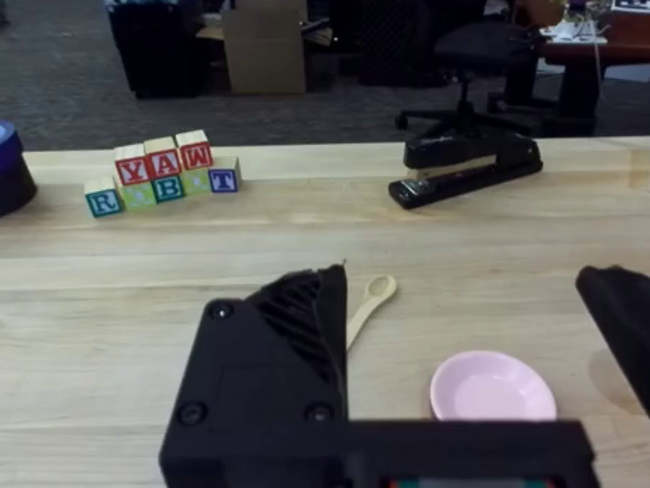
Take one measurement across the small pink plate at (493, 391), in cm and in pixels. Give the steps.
Physical size ~ 7.7 cm
Edge pixels: (429, 385), (546, 385)
Size in pixels = 546 - 429 = 117 px
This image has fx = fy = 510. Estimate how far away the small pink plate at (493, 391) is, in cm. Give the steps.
Distance from the camera = focal length * physical size / size in pixels = 510 * 7.7 / 117 = 33.6 cm
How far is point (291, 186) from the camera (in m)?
0.578
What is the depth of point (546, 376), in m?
0.359
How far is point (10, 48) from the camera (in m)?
4.137
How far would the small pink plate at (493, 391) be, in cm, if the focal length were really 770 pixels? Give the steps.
Distance from the camera = focal length * physical size / size in pixels = 770 * 7.7 / 117 = 50.7 cm
